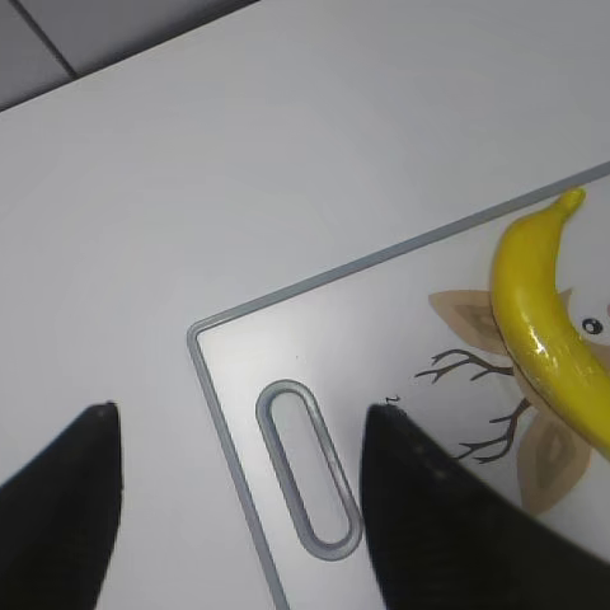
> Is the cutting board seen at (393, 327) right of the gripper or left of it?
right
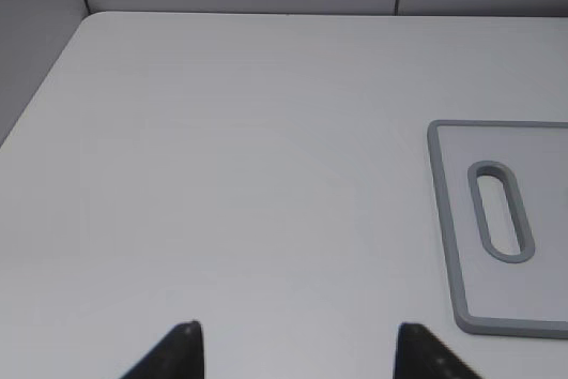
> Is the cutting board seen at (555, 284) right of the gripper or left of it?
right
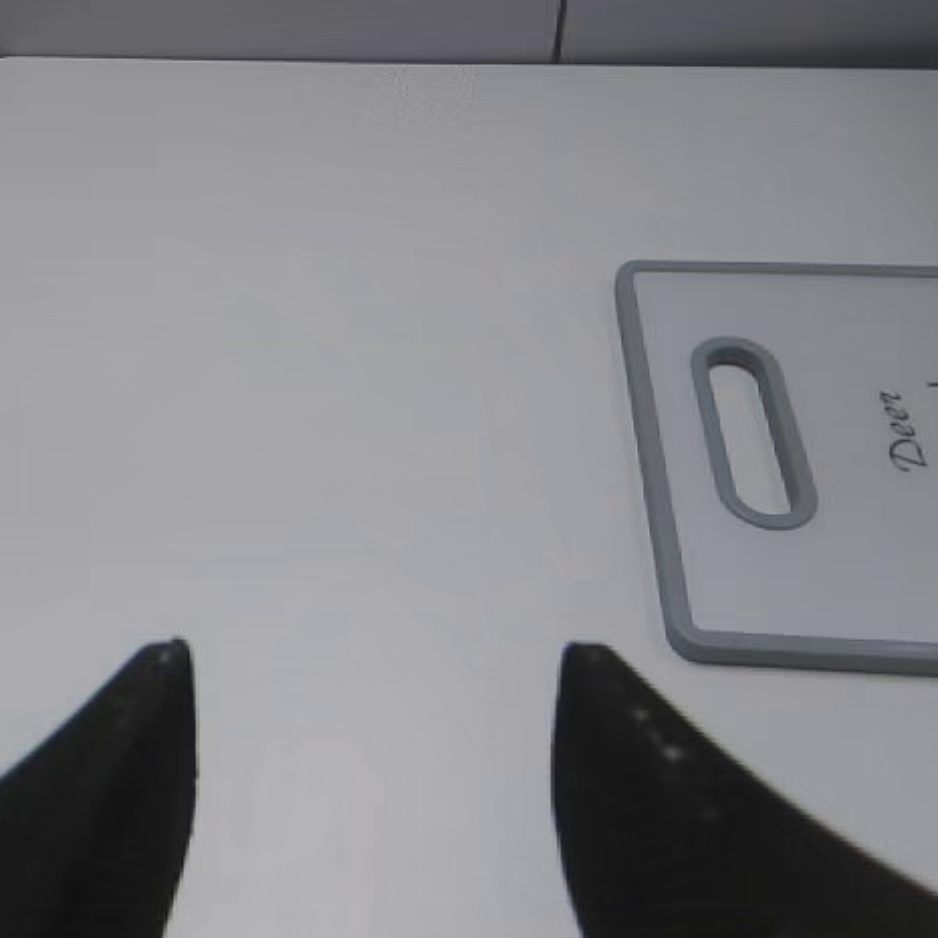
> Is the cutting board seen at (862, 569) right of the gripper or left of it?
right
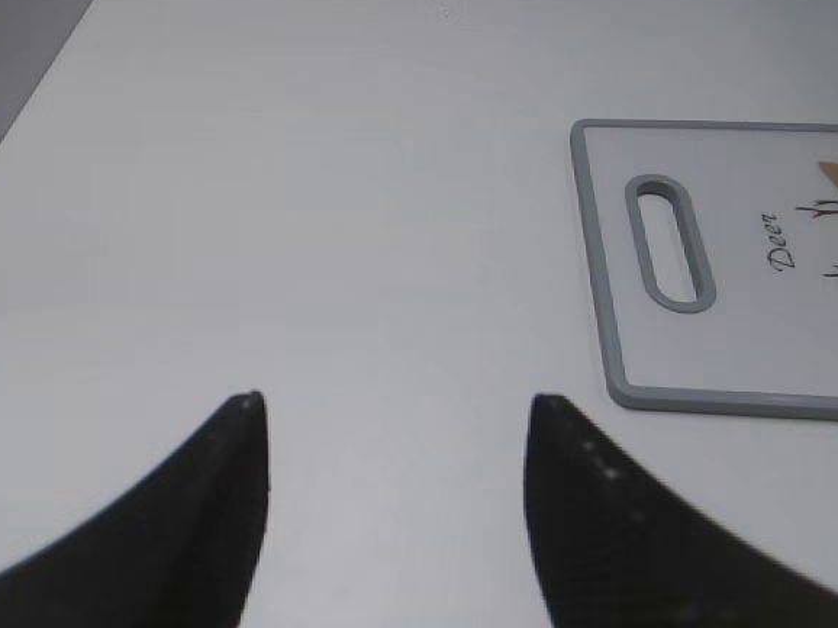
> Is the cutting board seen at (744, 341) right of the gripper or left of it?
right
